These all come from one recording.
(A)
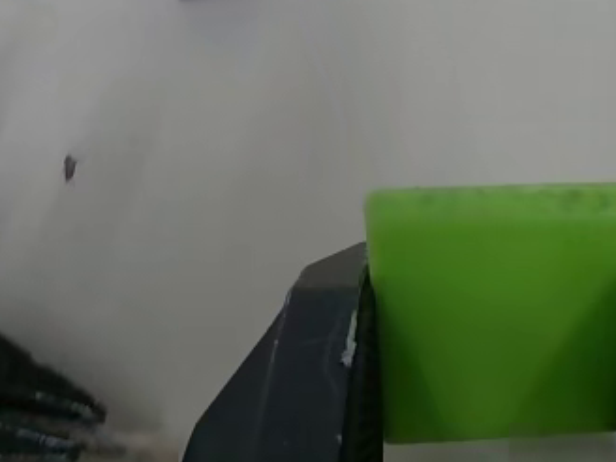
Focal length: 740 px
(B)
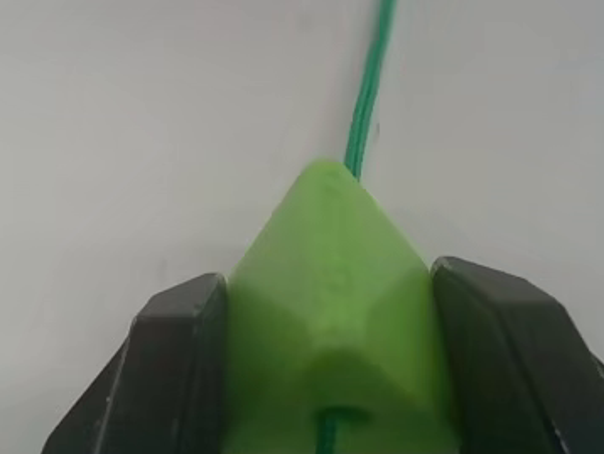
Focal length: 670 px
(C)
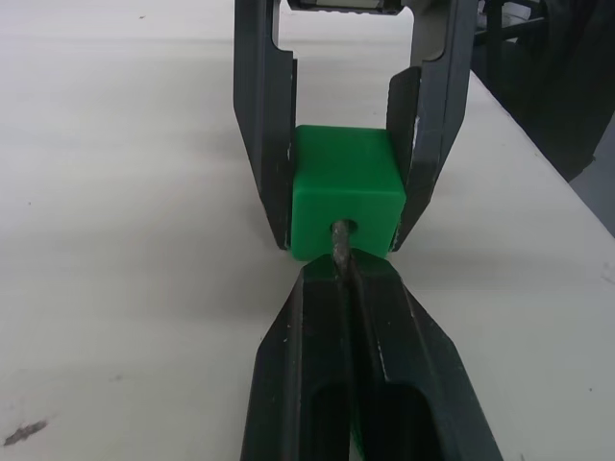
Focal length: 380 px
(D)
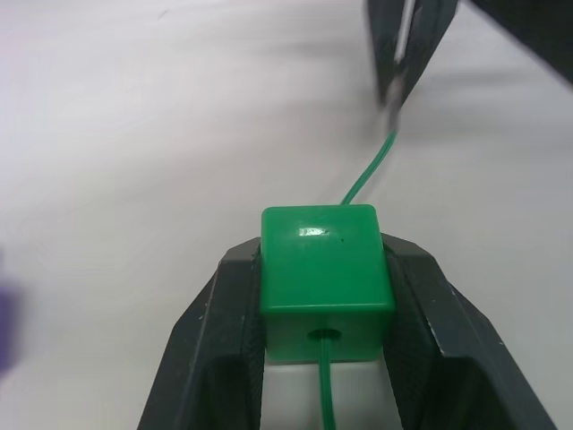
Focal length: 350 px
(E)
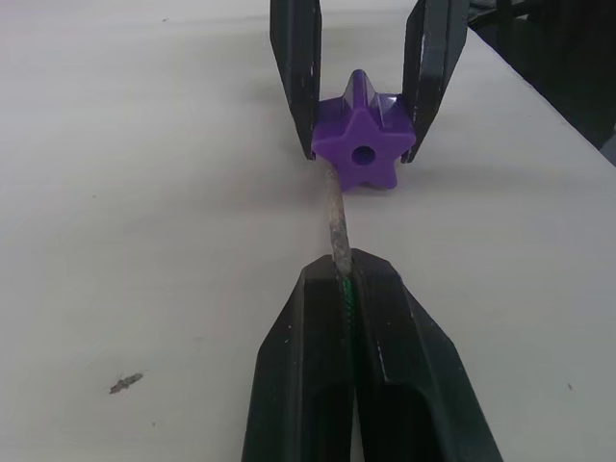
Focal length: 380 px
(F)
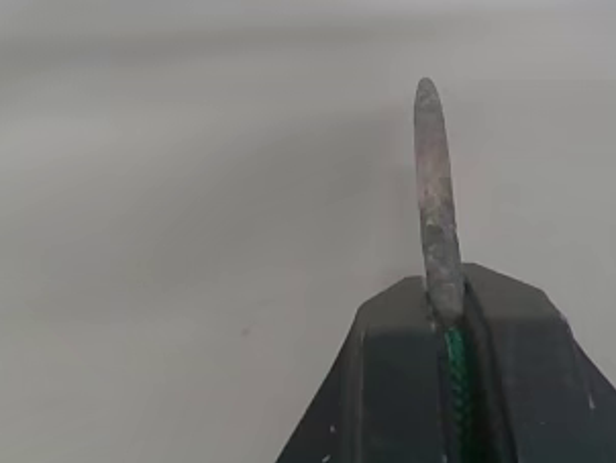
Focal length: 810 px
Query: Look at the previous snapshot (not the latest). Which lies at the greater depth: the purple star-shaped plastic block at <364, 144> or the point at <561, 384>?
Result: purple star-shaped plastic block at <364, 144>
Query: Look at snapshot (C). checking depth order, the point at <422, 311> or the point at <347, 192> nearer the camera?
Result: point at <422, 311>
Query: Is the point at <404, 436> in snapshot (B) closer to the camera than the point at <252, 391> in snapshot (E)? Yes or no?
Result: no
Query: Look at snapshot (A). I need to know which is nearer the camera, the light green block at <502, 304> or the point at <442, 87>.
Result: light green block at <502, 304>
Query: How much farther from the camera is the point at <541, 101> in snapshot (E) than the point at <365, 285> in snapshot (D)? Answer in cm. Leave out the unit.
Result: 9.9
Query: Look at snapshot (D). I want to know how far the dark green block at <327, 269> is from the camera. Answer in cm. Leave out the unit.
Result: 7.6
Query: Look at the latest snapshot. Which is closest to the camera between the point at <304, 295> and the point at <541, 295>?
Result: point at <541, 295>
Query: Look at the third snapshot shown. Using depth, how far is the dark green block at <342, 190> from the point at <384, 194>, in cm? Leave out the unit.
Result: 1.1
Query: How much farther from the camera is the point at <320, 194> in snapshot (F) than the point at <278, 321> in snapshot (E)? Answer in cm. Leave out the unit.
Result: 5.9
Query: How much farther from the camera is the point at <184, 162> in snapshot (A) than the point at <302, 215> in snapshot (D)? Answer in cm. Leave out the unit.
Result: 7.3
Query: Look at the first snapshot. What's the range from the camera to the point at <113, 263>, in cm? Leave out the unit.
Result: 15.0
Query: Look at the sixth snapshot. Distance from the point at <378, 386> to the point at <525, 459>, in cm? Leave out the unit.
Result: 1.4
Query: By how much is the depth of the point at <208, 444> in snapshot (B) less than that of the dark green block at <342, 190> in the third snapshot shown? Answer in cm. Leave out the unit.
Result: 2.1
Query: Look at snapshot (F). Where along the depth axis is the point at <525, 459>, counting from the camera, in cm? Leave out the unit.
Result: 6.3
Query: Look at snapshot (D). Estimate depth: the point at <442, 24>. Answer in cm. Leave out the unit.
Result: 11.9
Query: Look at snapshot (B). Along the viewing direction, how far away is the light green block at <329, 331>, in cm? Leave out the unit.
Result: 7.6
